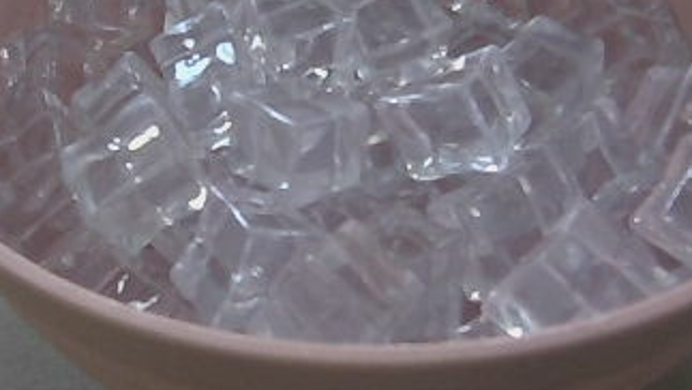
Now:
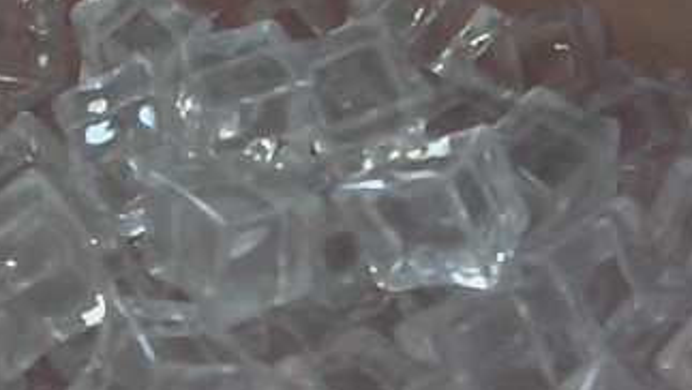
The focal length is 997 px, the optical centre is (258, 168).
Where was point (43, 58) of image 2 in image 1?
[132, 11]
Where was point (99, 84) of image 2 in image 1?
[185, 29]
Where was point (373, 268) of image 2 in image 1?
[409, 165]
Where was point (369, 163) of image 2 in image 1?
[403, 81]
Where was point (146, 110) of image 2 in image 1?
[224, 46]
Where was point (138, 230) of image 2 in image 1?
[220, 143]
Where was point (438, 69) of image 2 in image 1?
[456, 8]
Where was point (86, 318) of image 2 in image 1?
[191, 204]
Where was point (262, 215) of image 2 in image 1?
[322, 119]
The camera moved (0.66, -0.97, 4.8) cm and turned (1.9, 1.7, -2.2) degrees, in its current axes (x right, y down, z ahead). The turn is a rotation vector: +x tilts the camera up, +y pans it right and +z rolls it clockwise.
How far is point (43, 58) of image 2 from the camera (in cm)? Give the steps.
In image 1: (132, 11)
Lens distortion: small
Corrected for the turn = (132, 11) rotated by (-1.9, -1.7, 2.2) degrees = (108, 39)
Parallax in x = 108 - 43 = 65 px
Pixels from centre = 108 - 258 = -150 px
Depth = (focal length · move right - pixels from centre · move ahead) / parallax = (997 · 0.66 - (-150) · 4.8) / 65 = (658.02 - (-720)) / 65 = 1378.02 / 65 = 21.2 cm
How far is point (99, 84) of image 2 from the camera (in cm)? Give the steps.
In image 1: (185, 29)
Lens distortion: small
Corrected for the turn = (185, 29) rotated by (-1.9, -1.7, 2.2) degrees = (160, 59)
Parallax in x = 160 - 99 = 61 px
Pixels from centre = 160 - 258 = -98 px
Depth = (focal length · move right - pixels from centre · move ahead) / parallax = (997 · 0.66 - (-98) · 4.8) / 61 = (658.02 - (-470.4)) / 61 = 1128.42 / 61 = 18.5 cm
